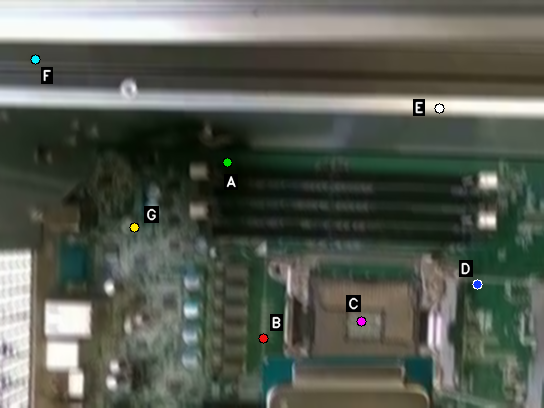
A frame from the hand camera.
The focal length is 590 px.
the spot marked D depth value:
309 mm
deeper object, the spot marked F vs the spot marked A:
The spot marked A
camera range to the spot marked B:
316 mm
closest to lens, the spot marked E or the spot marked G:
The spot marked E
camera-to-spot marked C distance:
305 mm
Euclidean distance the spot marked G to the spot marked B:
93 mm
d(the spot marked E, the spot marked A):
172 mm
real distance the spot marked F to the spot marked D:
238 mm
